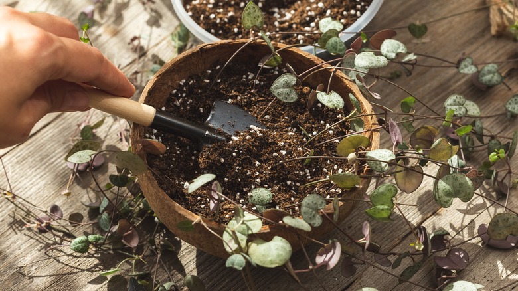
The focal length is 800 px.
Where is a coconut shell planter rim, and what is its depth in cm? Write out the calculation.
Position in the image: (201, 64)
Opposite edges: (165, 225), (311, 56)
Apparent size = sqrt((311 - 165)^2 + (225 - 56)^2) = 223 px
Physical size ≈ 12.0 cm
Distance = focal length * physical size / apparent size = 800 * 12.0 / 223 = 43.0 cm
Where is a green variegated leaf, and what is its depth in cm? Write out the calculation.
Position in the image: (269, 252)
Opposite edges: (248, 252), (291, 251)
Apparent size = sqrt((291 - 248)^2 + (252 - 251)^2) = 43 px
Physical size ≈ 2.0 cm
Distance = focal length * physical size / apparent size = 800 * 2.0 / 43 = 37.2 cm
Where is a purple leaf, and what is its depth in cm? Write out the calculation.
Position in the image: (453, 260)
Opposite edges: (435, 262), (469, 257)
Apparent size = sqrt((469 - 435)^2 + (262 - 257)^2) = 34 px
Physical size ≈ 1.8 cm
Distance = focal length * physical size / apparent size = 800 * 1.8 / 34 = 42.4 cm
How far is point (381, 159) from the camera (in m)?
0.387
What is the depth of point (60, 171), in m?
0.475
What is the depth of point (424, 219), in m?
0.456
